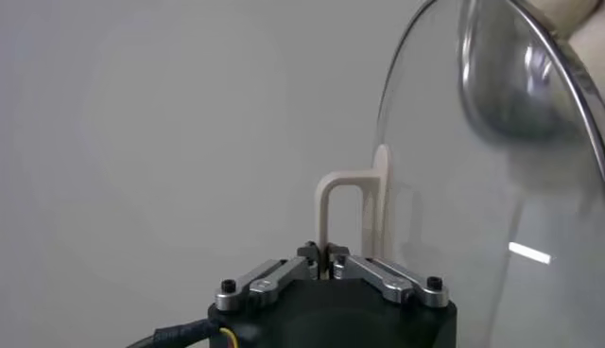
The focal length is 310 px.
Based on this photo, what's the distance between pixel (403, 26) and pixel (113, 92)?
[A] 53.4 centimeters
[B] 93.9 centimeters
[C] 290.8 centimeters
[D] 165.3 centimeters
[A]
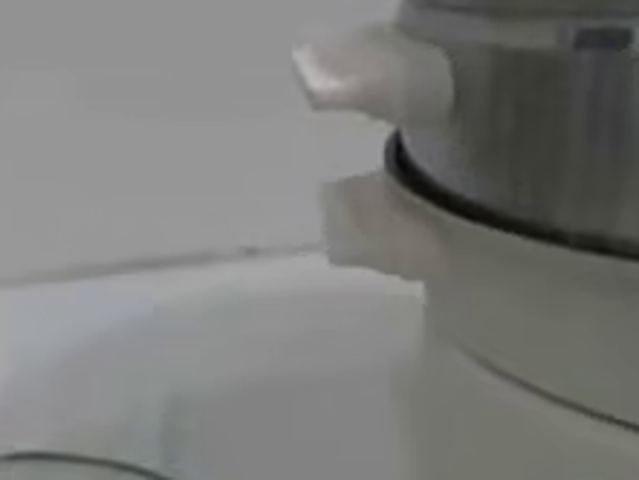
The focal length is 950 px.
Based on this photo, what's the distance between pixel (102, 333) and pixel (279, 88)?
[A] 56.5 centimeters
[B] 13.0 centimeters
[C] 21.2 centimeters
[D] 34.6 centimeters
[C]
